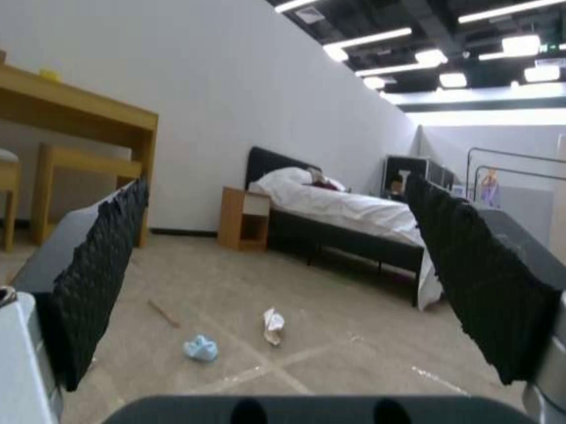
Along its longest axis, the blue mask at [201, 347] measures 12 centimetres.
